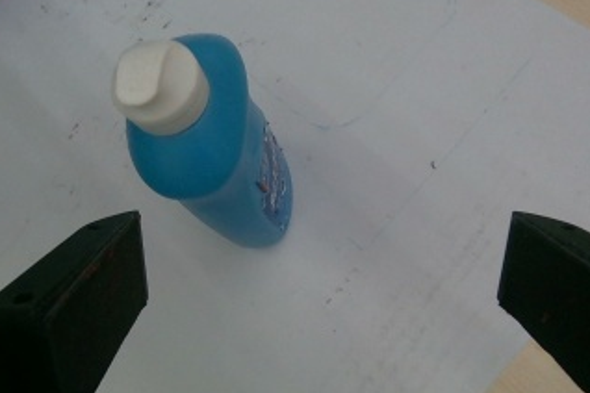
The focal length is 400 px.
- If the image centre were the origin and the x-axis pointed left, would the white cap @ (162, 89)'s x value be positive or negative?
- Positive
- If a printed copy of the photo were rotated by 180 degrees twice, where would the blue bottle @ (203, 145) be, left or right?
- Left
